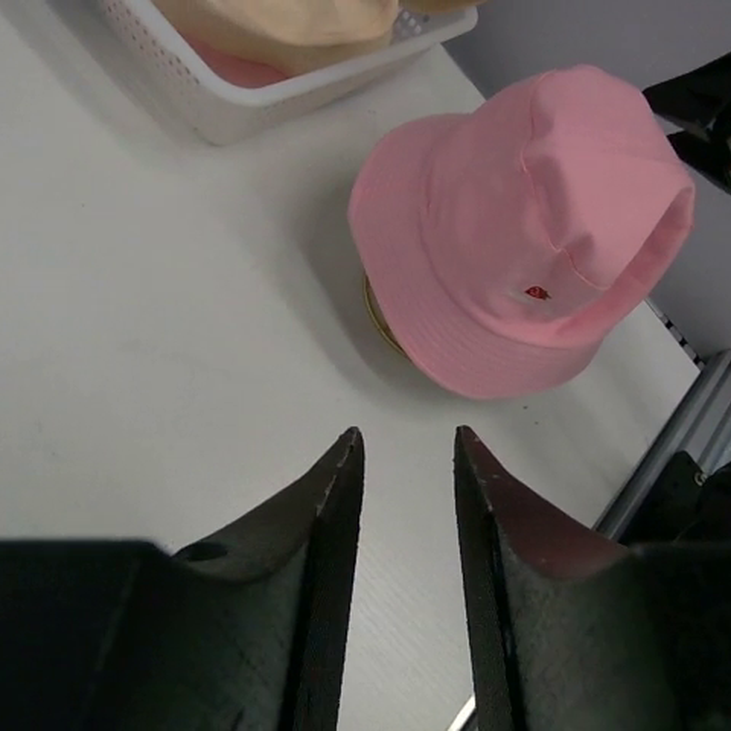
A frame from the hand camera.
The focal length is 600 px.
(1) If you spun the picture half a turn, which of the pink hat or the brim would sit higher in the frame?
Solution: the brim
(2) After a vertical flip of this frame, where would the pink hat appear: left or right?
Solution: right
